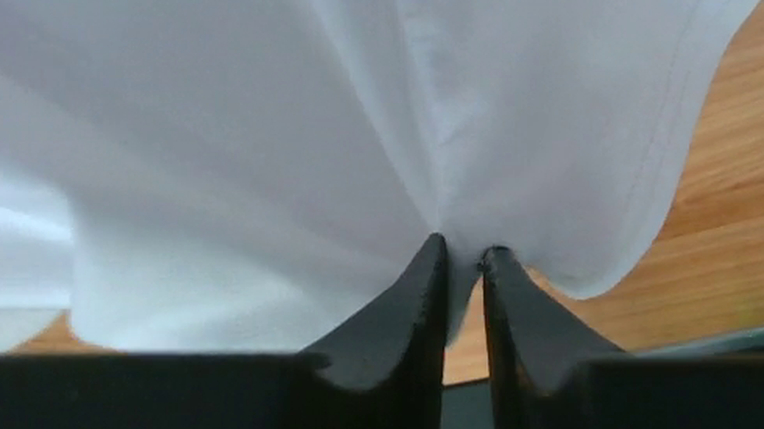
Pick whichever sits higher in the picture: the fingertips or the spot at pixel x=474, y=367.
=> the fingertips
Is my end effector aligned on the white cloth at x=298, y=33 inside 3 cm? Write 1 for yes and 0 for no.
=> 0
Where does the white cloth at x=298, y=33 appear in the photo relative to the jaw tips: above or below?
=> above
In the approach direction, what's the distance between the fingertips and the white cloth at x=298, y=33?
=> roughly 7.2 cm
